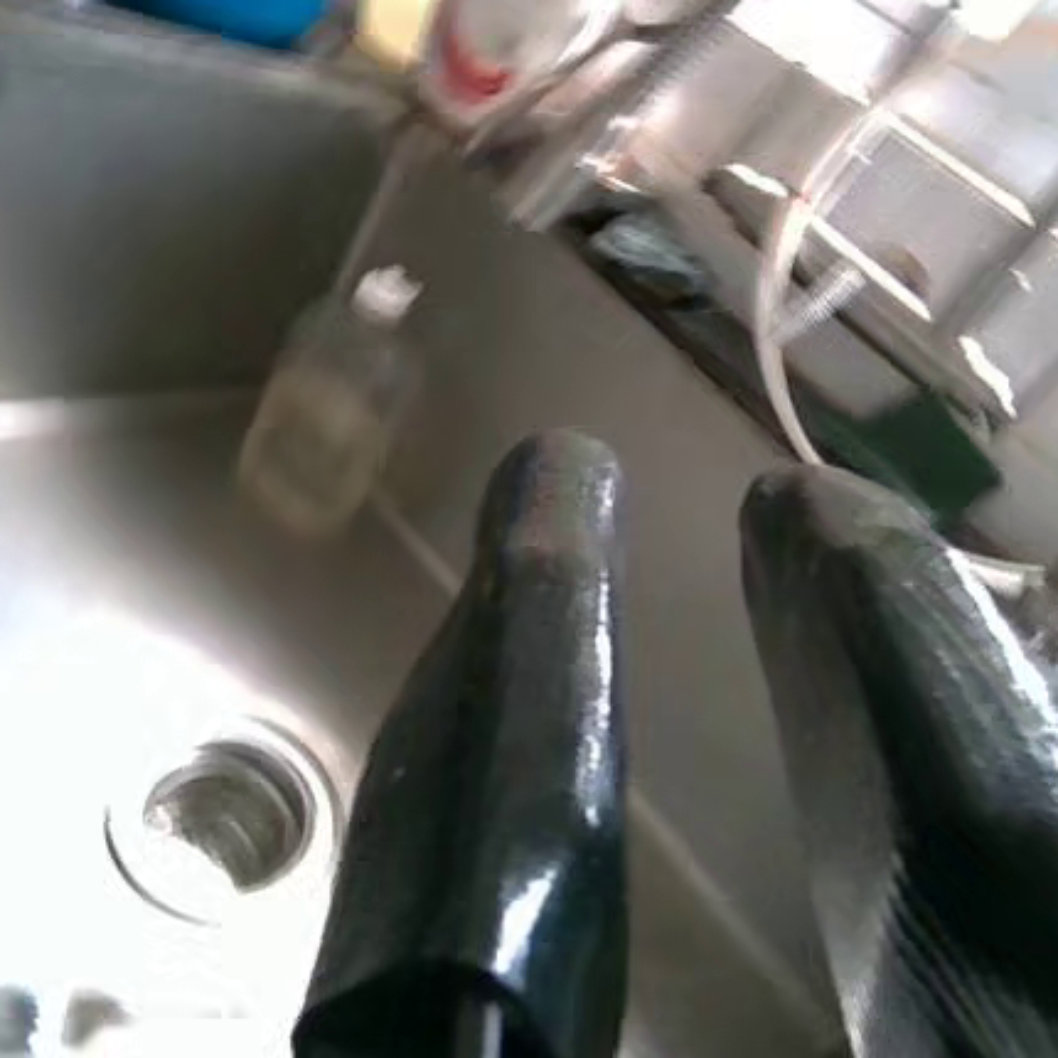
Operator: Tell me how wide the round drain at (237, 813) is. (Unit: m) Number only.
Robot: 0.100
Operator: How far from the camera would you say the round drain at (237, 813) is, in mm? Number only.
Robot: 450
